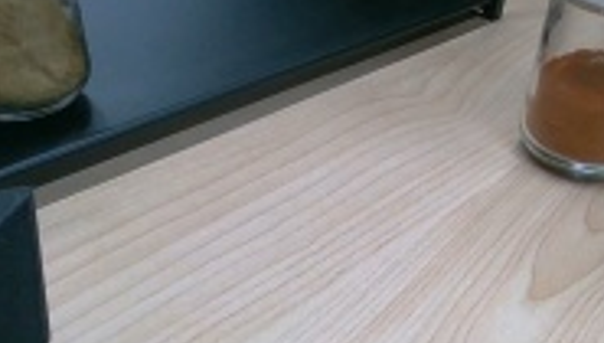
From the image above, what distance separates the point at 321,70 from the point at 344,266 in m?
0.172

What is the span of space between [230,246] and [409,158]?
115mm

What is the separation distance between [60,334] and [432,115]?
239mm

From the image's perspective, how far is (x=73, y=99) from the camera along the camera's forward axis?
1.164ft

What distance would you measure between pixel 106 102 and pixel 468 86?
217 mm

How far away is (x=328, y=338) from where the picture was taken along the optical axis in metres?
0.256

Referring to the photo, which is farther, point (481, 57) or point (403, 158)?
point (481, 57)

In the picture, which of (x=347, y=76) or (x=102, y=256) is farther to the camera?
(x=347, y=76)

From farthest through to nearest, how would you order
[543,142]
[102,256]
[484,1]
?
[484,1] → [543,142] → [102,256]

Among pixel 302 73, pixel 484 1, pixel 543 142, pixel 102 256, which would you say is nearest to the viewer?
pixel 102 256

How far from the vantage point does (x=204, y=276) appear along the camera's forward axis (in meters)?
0.279

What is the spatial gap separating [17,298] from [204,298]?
184mm

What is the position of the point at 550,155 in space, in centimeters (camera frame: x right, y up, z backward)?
(12.2, 0.8, -35.1)

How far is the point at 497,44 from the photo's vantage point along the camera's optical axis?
500 millimetres

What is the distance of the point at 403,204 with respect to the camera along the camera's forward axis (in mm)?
330

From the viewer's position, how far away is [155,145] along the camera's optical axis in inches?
14.03

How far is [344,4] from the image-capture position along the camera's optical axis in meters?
0.514

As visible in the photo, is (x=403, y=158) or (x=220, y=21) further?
(x=220, y=21)

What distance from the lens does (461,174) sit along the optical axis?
0.353 m

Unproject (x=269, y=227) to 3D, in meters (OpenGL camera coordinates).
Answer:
(-0.014, -0.024, -0.307)

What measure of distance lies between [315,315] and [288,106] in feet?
0.537

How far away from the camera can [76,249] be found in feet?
0.938

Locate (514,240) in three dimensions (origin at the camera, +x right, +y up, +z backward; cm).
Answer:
(9.3, -3.0, -31.2)
